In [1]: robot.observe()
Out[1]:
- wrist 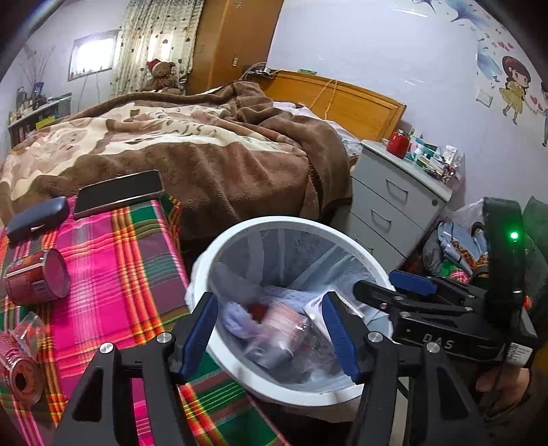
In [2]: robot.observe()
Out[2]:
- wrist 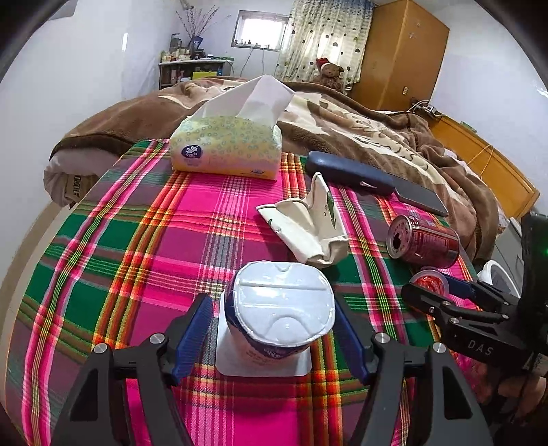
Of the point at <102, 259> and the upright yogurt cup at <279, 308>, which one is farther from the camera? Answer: The point at <102, 259>
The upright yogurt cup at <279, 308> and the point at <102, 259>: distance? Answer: 15.8 cm
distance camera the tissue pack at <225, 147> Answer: 21.7 cm
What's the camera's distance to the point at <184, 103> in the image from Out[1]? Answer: 109.4 cm
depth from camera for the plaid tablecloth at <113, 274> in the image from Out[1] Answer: 17.3 cm
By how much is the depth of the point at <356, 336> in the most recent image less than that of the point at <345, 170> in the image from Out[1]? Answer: 66.8 cm
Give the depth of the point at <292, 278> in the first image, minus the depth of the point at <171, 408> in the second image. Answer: 31.4 cm
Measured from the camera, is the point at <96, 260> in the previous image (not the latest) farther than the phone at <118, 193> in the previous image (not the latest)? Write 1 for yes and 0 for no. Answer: 0
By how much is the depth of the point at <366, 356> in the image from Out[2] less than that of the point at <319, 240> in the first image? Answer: 24.3 cm
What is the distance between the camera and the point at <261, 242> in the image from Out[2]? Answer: 18.5 cm
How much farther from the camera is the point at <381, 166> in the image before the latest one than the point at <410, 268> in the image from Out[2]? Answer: 46.7 cm
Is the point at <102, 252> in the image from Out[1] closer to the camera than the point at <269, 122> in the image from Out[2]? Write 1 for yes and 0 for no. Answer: 1
